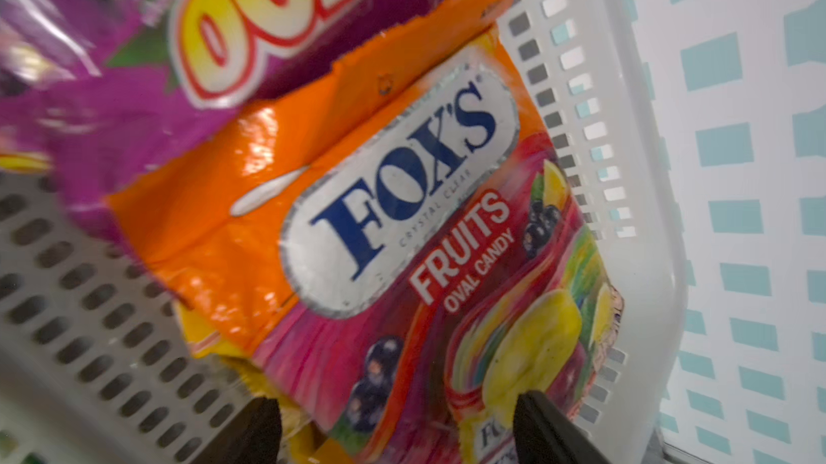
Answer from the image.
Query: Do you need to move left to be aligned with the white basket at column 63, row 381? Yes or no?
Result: Yes.
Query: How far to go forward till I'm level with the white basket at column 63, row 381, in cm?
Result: 2.4 cm in the pointing direction.
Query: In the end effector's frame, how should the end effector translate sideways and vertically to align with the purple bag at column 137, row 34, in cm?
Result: Move 6.2 cm to the left and 9.1 cm up.
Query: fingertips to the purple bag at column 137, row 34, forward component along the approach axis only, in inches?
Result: 1.1 in.
